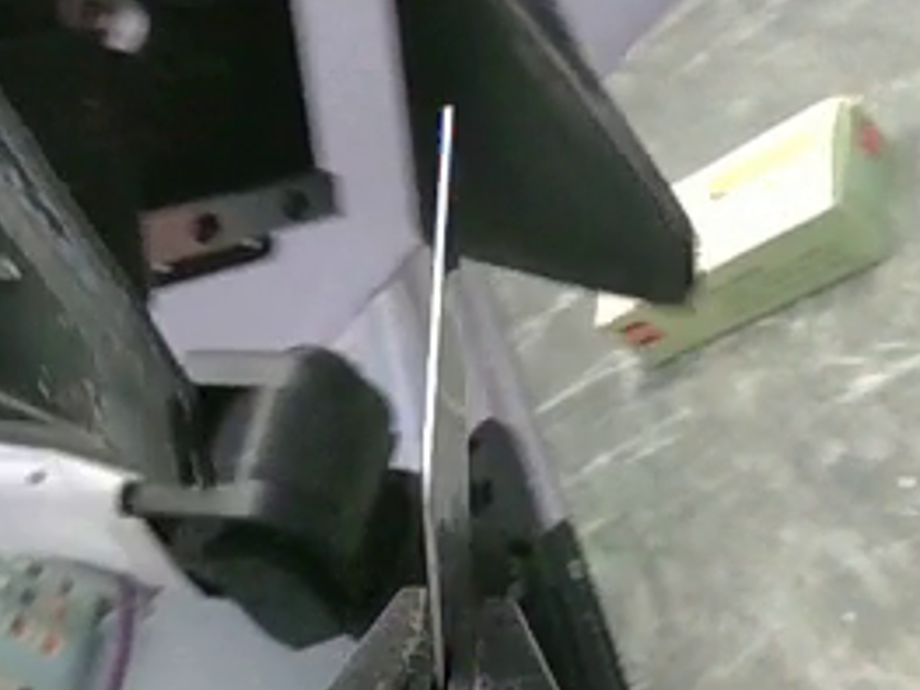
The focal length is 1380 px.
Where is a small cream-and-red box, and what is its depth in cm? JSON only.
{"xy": [750, 225], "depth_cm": 48.1}
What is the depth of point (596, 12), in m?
0.706
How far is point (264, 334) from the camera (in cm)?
79.1
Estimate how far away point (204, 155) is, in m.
0.249
